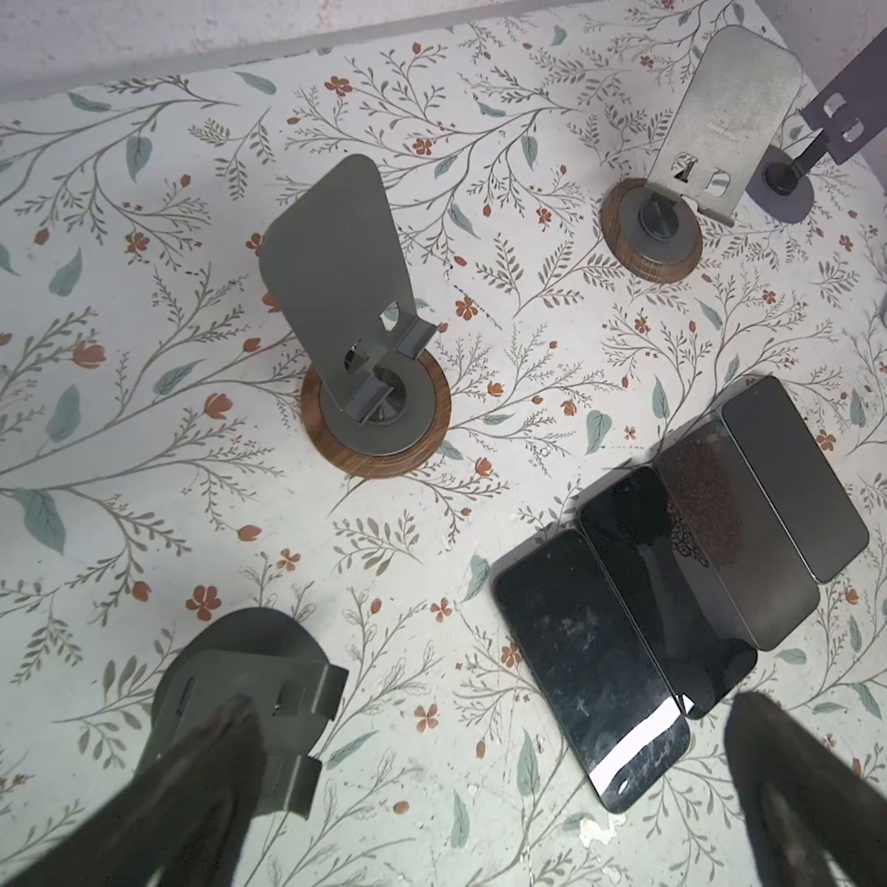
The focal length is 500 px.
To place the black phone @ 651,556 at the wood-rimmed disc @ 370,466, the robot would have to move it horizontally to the left in the image.
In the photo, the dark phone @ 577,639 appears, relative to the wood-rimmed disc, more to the right.
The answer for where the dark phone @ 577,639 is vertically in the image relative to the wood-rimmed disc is down.
